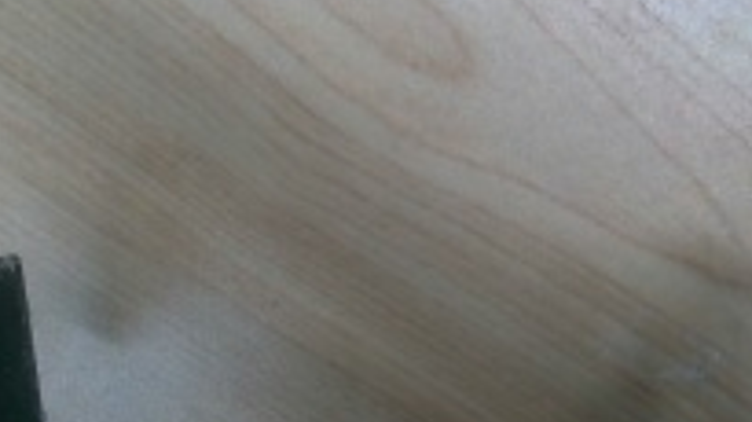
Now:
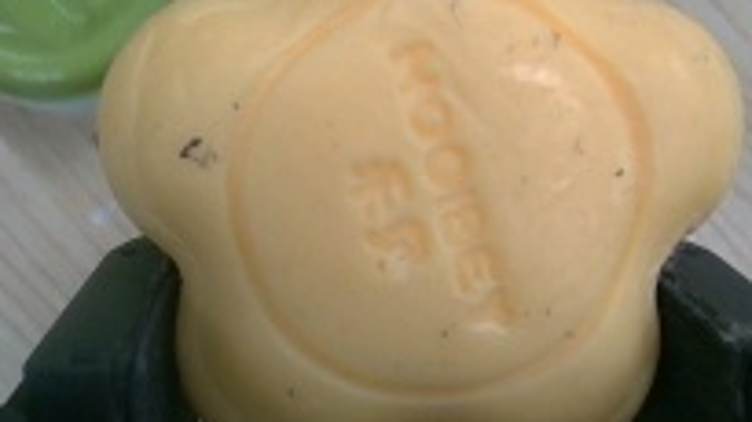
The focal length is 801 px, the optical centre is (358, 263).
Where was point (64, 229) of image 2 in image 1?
out of view
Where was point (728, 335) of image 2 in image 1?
on the gripper
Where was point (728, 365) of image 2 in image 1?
on the gripper
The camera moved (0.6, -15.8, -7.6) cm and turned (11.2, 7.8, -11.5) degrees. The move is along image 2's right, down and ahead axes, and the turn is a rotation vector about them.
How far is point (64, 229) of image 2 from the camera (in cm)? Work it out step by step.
Same point in image 1: out of view, so can't triangulate
Depth by eye ~ 16.5 cm
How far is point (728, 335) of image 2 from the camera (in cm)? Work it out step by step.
Same point in image 1: it moves with the camera, so can't triangulate
Depth by eye ~ 7.3 cm
